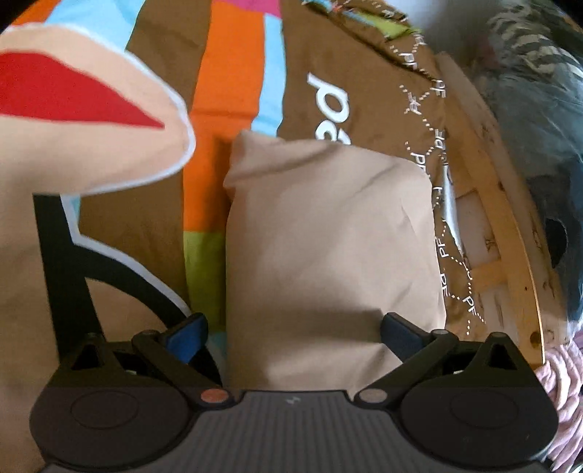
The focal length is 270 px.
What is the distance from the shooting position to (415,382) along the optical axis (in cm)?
6.4

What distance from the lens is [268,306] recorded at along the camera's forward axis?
132 millimetres

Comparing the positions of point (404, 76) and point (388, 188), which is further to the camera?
point (404, 76)

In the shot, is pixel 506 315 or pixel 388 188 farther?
pixel 506 315

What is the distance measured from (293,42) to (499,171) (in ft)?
1.48

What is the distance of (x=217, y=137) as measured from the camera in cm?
19.1

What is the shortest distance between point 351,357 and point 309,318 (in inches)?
1.22

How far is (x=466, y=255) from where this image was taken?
472 millimetres

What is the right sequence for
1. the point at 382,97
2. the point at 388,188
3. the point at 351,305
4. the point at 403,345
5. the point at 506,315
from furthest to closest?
1. the point at 506,315
2. the point at 382,97
3. the point at 388,188
4. the point at 351,305
5. the point at 403,345

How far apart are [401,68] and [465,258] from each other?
379 millimetres

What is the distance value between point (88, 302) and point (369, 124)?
0.36 metres

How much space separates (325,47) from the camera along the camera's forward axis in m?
0.29

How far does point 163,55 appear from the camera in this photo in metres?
0.15

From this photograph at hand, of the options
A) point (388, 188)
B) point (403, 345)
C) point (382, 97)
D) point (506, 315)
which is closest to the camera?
point (403, 345)

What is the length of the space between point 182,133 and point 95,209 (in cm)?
8.6

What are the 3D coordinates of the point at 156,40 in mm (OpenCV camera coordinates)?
(-112, -172, 147)

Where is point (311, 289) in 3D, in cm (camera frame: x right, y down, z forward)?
(0.8, 1.8, 13.4)

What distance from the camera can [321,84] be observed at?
280mm

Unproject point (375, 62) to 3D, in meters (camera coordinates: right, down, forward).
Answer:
(0.124, -0.295, 0.331)

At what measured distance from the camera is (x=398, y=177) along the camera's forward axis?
0.17 meters

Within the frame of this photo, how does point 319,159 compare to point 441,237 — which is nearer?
point 319,159

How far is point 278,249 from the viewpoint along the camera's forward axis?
13.7 centimetres

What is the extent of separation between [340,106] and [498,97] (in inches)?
14.92
